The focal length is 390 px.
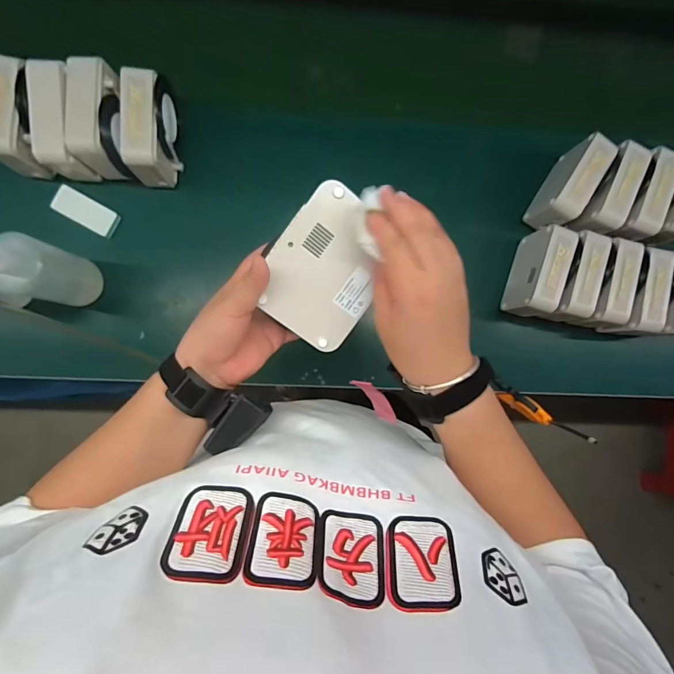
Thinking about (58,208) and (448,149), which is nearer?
(58,208)

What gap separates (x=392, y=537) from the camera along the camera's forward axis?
0.765 feet

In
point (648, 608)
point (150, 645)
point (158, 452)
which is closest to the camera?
point (150, 645)

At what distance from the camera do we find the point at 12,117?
0.536 metres

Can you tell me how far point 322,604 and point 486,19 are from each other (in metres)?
0.797

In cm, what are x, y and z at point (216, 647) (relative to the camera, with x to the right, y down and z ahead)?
(-5.5, 14.2, 16.8)

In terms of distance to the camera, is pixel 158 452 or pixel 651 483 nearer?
pixel 158 452

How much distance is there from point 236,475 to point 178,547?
0.174 feet

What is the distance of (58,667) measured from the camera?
0.152 metres

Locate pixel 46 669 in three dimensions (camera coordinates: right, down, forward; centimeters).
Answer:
(-11.8, 13.6, 15.1)

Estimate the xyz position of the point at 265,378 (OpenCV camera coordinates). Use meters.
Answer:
(-0.113, 0.070, 0.627)

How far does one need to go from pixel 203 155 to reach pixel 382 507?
23.91 inches

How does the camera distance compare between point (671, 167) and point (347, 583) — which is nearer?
point (347, 583)

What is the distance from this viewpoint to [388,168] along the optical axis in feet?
2.308

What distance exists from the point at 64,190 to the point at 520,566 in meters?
0.734

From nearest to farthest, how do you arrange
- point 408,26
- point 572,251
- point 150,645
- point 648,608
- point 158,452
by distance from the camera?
point 150,645 < point 158,452 < point 572,251 < point 408,26 < point 648,608

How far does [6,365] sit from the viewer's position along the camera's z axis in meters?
0.959

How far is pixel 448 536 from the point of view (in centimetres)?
23.3

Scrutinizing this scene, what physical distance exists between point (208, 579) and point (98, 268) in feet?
1.855

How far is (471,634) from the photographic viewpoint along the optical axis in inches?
7.43

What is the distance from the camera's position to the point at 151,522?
21.6 centimetres

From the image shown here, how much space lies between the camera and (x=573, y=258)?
57.6 cm

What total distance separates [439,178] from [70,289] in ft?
1.987
